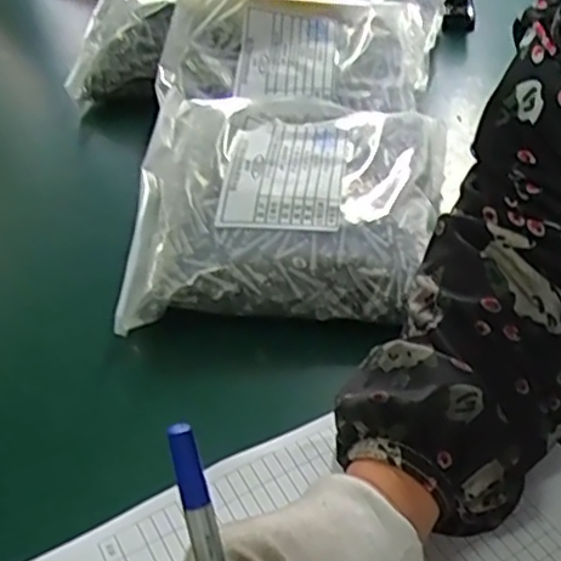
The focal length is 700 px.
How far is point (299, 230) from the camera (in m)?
0.40
